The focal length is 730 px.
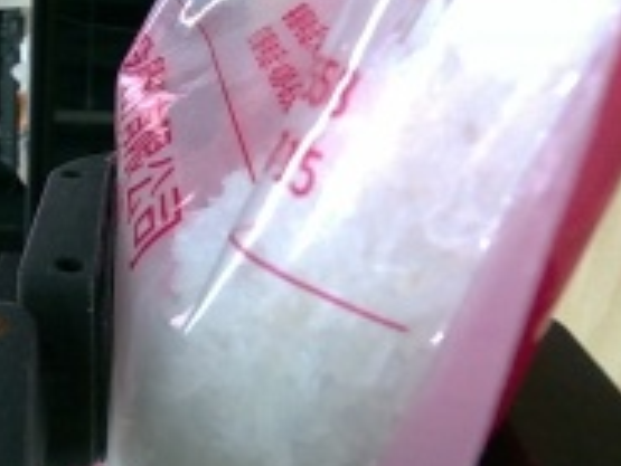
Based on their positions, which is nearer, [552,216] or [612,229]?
[552,216]

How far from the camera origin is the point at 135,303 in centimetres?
8.1

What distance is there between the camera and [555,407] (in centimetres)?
7.1

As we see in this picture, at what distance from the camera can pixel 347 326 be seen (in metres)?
0.07

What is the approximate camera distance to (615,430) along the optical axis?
0.07 m

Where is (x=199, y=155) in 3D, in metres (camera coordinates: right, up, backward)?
(-0.014, 0.009, -0.088)

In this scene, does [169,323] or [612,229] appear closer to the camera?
[169,323]

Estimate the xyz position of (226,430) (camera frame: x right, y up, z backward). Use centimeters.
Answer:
(-0.8, -1.9, -7.1)

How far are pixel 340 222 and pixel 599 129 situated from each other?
21 mm

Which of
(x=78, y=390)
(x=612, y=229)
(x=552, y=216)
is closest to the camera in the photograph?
(x=552, y=216)

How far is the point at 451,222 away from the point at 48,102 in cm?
128.2

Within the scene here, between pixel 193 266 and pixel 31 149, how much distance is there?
1.26 m

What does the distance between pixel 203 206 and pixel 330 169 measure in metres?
0.02

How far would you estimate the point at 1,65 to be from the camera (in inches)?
61.47

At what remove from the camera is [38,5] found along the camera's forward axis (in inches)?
46.55

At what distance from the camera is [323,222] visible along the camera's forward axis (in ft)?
0.22

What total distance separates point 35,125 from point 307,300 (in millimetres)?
1274

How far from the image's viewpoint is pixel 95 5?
171.2 cm

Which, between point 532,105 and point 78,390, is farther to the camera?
point 78,390

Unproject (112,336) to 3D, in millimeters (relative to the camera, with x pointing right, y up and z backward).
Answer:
(-24, -13, -85)

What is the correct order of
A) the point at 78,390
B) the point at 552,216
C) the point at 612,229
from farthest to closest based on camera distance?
the point at 612,229, the point at 78,390, the point at 552,216

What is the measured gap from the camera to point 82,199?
0.10 m
